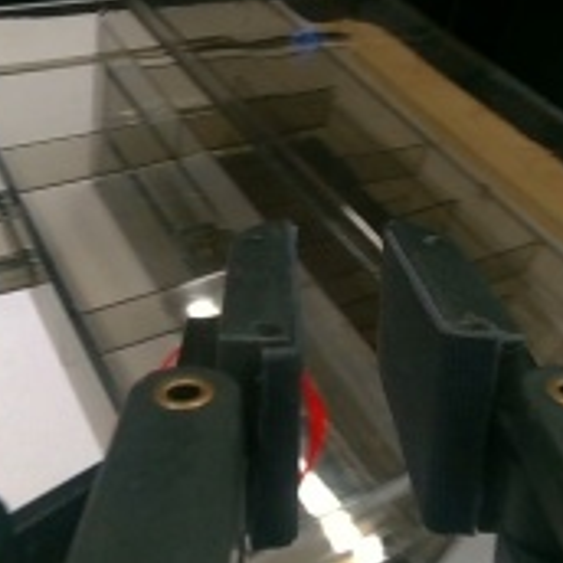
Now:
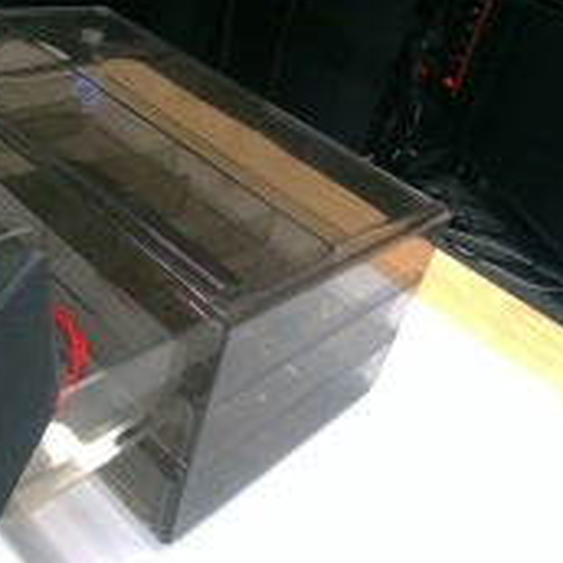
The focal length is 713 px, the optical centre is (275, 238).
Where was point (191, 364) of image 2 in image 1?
hidden
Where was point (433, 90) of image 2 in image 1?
out of view
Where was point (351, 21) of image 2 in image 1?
out of view
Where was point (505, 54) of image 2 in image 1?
out of view
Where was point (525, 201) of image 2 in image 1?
out of view
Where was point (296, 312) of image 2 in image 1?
out of view
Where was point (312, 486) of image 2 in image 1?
out of view
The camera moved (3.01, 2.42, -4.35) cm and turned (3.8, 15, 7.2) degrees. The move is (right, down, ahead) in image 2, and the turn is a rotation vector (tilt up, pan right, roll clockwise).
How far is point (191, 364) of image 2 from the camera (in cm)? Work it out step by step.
In image 1: hidden, so can't triangulate
Depth ≈ 20.6 cm
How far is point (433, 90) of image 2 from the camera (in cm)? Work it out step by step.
In image 1: out of view, so can't triangulate
Depth ≈ 198.6 cm
